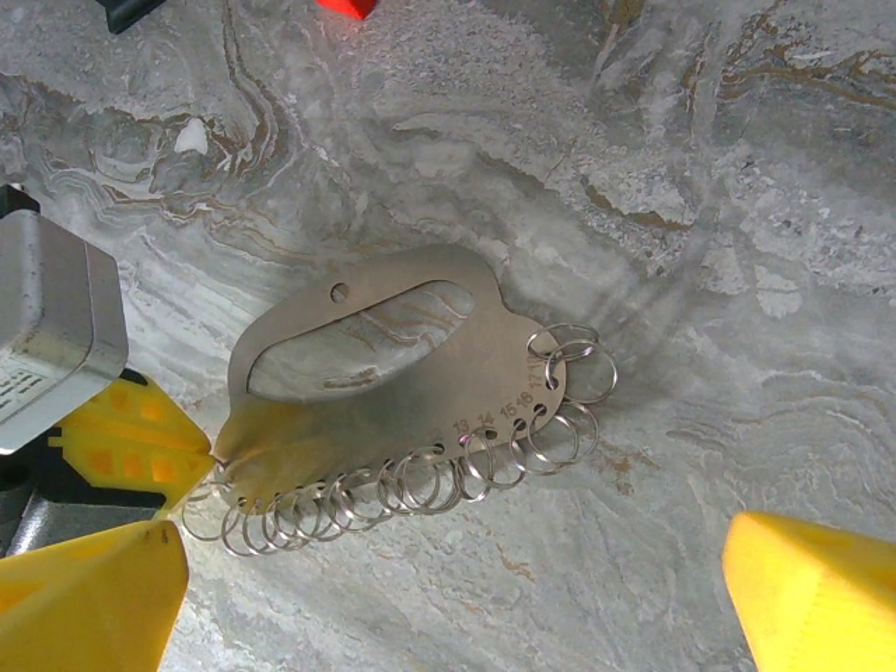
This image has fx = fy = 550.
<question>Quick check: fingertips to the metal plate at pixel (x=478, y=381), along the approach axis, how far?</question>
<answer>About 99 mm.</answer>
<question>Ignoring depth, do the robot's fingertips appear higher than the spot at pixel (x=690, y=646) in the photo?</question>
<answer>Yes.</answer>
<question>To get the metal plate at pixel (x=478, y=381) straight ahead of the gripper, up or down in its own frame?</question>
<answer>Down.</answer>
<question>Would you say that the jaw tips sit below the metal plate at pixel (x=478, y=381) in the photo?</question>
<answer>Yes.</answer>
